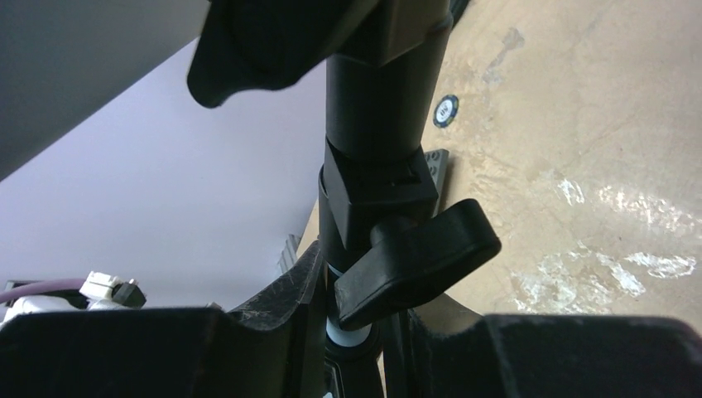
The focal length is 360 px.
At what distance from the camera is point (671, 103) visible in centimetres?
21.6

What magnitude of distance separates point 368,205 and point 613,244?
21.7cm

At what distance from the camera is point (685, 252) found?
0.19m

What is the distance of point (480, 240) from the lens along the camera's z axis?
0.210ft

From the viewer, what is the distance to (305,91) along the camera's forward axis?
0.70m

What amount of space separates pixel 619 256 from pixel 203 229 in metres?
0.70

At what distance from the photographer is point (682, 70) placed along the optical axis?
21.6cm

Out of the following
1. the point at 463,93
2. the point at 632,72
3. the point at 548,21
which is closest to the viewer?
the point at 632,72

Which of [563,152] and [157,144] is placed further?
[157,144]

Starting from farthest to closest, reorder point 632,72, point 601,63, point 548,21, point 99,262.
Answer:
point 99,262 > point 548,21 > point 601,63 > point 632,72

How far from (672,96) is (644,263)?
0.10m

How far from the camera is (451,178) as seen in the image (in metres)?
0.38

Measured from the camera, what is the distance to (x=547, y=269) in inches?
10.28

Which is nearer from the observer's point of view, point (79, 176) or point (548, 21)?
point (548, 21)

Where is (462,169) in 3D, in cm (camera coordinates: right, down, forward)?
(10.7, -3.5, 36.8)

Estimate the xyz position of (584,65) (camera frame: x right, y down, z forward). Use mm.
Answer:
(175, -106, 273)

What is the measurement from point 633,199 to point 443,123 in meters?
0.22

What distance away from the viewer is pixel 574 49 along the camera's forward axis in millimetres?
284

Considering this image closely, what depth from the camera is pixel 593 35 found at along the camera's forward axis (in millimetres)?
273

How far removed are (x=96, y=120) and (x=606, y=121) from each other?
711mm

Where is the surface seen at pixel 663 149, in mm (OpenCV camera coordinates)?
(184, -33, 214)

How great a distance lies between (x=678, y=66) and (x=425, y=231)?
25.2 centimetres

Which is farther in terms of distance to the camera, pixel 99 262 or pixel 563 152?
pixel 99 262
